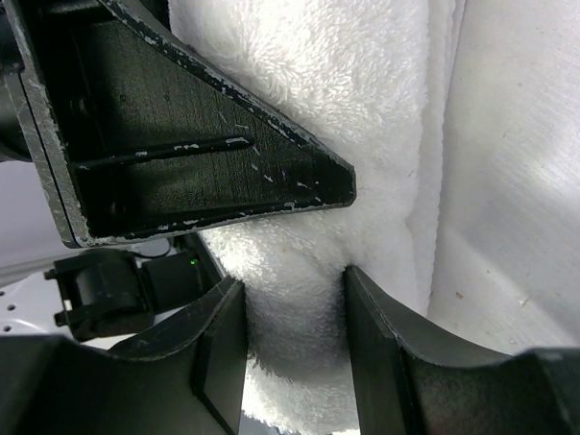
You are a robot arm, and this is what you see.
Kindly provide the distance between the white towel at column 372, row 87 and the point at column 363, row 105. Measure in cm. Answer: The segment joining the white towel at column 372, row 87 and the point at column 363, row 105 has a length of 0.7 cm.
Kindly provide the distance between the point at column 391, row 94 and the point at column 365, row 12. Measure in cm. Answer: The segment joining the point at column 391, row 94 and the point at column 365, row 12 has a length of 2.8 cm.
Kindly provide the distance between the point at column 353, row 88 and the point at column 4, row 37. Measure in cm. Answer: The segment joining the point at column 353, row 88 and the point at column 4, row 37 has a length of 12.4 cm.
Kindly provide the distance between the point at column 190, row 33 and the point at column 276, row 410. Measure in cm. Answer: The segment joining the point at column 190, row 33 and the point at column 276, row 410 has a length of 13.9 cm.
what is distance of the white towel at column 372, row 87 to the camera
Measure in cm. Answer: The distance between the lens and the white towel at column 372, row 87 is 12.8 cm.
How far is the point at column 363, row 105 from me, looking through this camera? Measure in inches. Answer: The range from the camera to the point at column 363, row 105 is 5.1 in.
